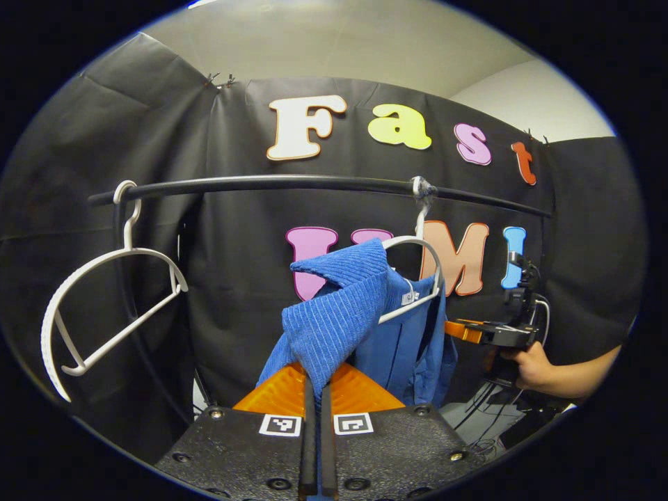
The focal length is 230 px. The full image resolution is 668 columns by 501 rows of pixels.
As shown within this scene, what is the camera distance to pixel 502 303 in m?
0.678

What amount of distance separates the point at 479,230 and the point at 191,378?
113.1 cm

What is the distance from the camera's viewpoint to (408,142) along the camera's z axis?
64.8cm

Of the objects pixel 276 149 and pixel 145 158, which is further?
pixel 276 149

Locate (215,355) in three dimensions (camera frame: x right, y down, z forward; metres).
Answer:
(-0.382, 0.394, 0.575)

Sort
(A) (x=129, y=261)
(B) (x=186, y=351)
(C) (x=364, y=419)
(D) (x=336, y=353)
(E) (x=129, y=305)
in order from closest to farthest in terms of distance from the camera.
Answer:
(C) (x=364, y=419)
(D) (x=336, y=353)
(E) (x=129, y=305)
(A) (x=129, y=261)
(B) (x=186, y=351)

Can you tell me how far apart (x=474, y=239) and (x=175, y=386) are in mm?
1097

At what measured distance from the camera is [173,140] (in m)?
0.455

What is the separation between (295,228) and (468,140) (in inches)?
30.43

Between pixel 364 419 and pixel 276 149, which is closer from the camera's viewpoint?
pixel 364 419

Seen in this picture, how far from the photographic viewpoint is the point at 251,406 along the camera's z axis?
0.231 ft

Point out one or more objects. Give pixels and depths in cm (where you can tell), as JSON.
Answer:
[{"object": "white hanger", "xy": [436, 257]}, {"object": "blue garment", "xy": [351, 313]}, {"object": "black rail", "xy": [289, 183], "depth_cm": 21.9}]

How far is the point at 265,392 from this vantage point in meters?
0.084

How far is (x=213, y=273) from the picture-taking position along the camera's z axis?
59.5 centimetres

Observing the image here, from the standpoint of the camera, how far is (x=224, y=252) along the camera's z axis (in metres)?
0.605

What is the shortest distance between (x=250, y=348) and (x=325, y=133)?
0.809m

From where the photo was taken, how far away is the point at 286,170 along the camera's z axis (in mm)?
633

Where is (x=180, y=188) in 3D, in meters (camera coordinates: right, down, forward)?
(-0.164, -0.079, 0.190)
